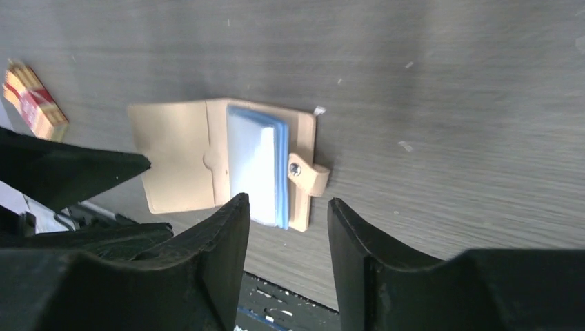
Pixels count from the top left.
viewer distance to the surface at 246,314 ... 36.3 cm.
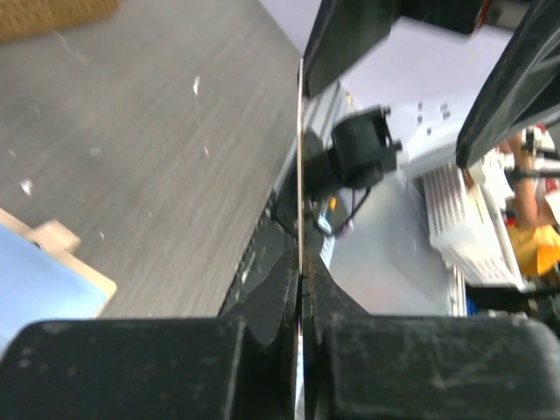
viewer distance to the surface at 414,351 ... 3.1 cm.
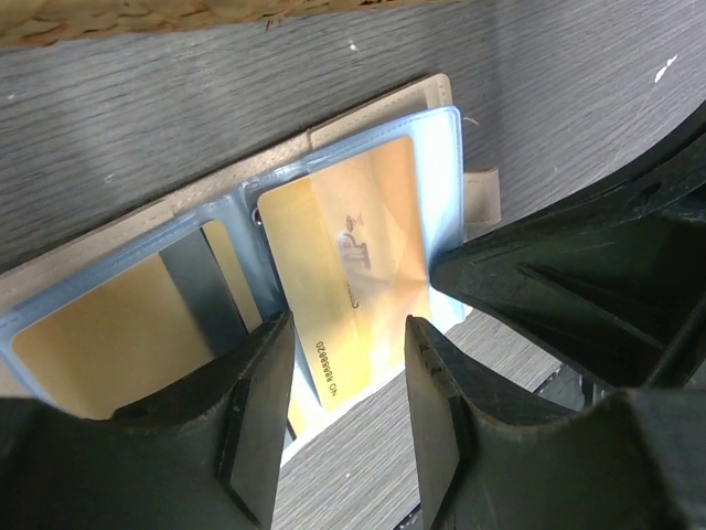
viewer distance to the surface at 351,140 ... 14.5 cm.
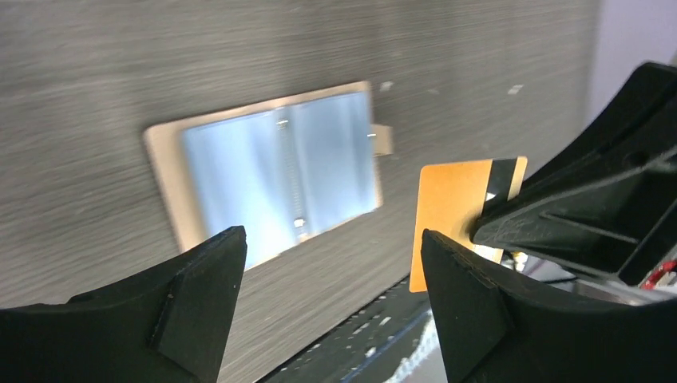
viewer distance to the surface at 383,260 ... 32.9 cm.
